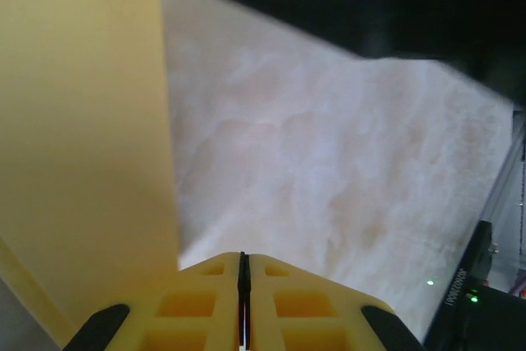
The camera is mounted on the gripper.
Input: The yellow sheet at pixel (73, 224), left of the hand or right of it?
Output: left
